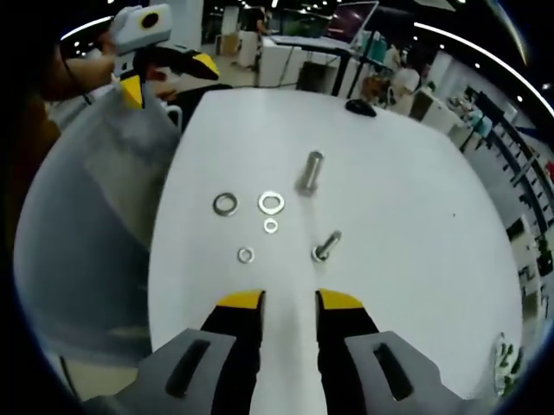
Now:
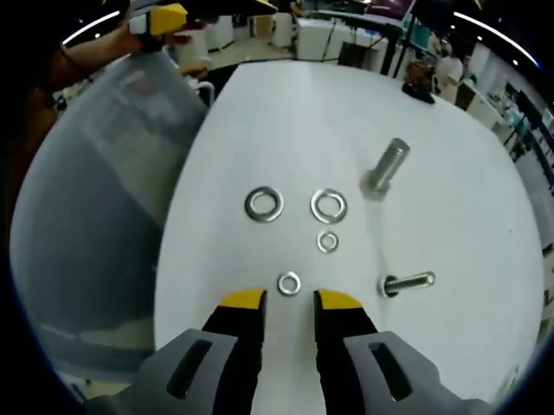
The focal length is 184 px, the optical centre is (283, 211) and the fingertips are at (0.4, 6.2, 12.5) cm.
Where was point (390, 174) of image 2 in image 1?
[314, 177]
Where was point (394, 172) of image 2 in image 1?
[316, 176]
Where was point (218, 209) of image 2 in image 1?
[194, 209]
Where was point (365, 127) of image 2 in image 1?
[304, 143]
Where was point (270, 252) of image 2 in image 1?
[231, 236]
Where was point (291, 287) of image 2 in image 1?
[247, 257]
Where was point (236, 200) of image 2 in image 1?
[206, 202]
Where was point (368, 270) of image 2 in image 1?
[302, 244]
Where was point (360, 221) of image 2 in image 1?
[295, 212]
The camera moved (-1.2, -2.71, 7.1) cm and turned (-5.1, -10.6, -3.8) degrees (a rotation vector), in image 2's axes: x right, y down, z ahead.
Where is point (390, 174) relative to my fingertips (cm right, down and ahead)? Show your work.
Same point in image 1: (314, 177)
Lens distortion: too large to triangulate
Depth by eye ≈ 14.1 cm
Right of the camera ≈ 9.5 cm
Down from the camera ≈ -3.3 cm
Offset = (right, down, depth) − fingertips = (9.5, -3.3, 14.1) − (0.4, 6.2, 12.5) = (9.1, -9.5, 1.6) cm
Between the fingers? no
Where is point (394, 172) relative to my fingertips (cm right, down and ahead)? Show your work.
Same point in image 1: (316, 176)
Lens distortion: too large to triangulate
Depth by eye ≈ 13.9 cm
Right of the camera ≈ 9.8 cm
Down from the camera ≈ -3.4 cm
Offset = (right, down, depth) − fingertips = (9.8, -3.4, 13.9) − (0.4, 6.2, 12.5) = (9.4, -9.6, 1.4) cm
Between the fingers? no
